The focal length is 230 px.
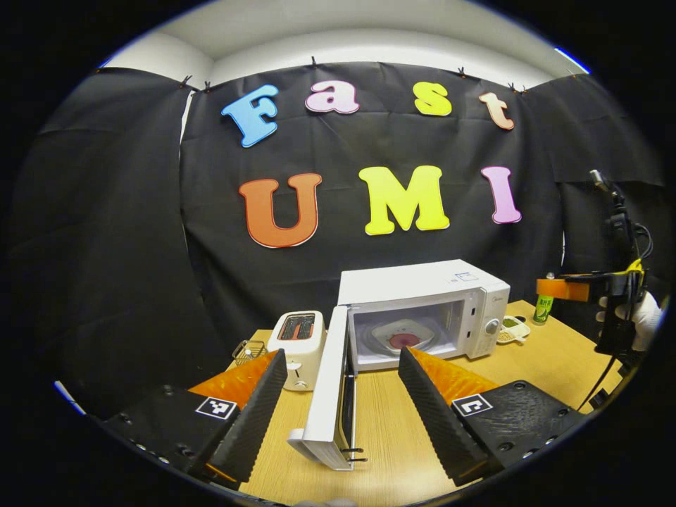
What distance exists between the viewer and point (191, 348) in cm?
70.6

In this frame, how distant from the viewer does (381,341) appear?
58.7 cm

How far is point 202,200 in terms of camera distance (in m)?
0.768

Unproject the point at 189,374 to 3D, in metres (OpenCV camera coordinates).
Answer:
(-0.630, 0.569, 0.657)

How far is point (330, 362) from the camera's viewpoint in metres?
0.265

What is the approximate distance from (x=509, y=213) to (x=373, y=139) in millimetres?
718

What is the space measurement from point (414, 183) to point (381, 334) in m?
0.655

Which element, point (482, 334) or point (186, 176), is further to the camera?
point (186, 176)

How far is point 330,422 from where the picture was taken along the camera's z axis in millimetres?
157

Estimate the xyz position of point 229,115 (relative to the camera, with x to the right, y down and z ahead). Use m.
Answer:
(-0.492, -0.698, 0.739)

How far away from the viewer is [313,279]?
848 millimetres

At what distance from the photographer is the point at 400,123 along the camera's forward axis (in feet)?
2.588

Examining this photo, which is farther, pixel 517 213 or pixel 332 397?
pixel 517 213

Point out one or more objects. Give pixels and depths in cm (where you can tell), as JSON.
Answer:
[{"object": "small wire basket", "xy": [248, 348]}, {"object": "white microwave", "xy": [423, 292], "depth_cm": 46.0}, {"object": "white toaster", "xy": [300, 345], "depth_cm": 44.0}, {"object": "wooden table", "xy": [391, 436]}]

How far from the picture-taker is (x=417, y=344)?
0.544m

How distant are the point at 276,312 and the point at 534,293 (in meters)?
1.301

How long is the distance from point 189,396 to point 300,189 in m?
0.839

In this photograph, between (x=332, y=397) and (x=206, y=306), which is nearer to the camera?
(x=332, y=397)
